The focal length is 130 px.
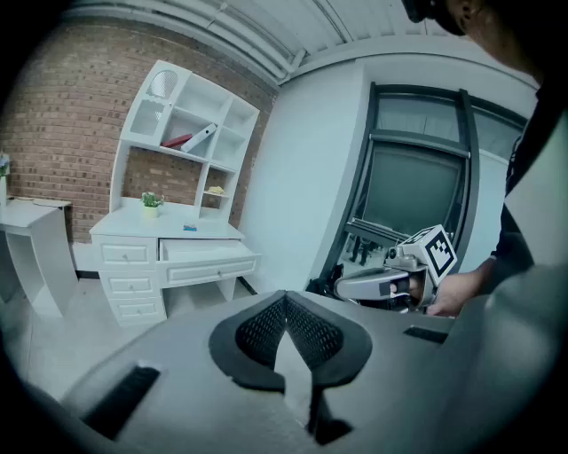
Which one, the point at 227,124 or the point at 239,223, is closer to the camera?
the point at 227,124

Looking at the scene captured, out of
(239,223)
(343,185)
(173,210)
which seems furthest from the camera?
(239,223)

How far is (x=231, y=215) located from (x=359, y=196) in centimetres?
143.4

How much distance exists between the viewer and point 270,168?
1.386m

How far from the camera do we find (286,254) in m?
1.162

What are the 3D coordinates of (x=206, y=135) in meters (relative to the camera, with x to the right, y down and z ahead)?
(-0.623, -0.717, 0.873)

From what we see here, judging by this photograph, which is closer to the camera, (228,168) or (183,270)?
(183,270)

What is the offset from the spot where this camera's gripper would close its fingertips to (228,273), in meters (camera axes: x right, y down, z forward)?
(-0.330, 0.235, 0.612)

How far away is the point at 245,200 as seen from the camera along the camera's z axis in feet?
5.460

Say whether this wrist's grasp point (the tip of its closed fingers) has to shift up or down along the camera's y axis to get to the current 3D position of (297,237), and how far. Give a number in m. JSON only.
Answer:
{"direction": "down", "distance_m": 0.053}

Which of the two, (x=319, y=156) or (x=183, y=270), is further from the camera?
(x=319, y=156)

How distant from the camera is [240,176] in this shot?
5.043 ft

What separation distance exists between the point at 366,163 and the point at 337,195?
469mm

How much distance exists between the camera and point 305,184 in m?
1.066

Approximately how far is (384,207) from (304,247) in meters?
0.764

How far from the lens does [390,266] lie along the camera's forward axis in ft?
0.612

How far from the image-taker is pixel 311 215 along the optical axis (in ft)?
3.333

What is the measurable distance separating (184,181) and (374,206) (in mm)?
1798

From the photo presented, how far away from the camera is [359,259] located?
1.088 meters

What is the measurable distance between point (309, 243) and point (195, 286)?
4.247 ft

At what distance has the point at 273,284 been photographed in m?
1.234

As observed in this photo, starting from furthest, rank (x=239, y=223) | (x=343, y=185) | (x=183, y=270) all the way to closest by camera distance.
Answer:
(x=239, y=223) > (x=343, y=185) > (x=183, y=270)

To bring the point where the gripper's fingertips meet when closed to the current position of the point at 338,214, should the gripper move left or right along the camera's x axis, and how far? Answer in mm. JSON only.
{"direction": "right", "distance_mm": 413}

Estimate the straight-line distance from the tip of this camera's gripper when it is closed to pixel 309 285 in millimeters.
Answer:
1045

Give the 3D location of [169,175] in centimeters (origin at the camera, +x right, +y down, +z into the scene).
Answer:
(-107.9, -46.2, 99.1)

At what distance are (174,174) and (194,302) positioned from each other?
48.94 inches

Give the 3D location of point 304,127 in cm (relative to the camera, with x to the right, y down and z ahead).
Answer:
(19.6, -91.5, 109.4)
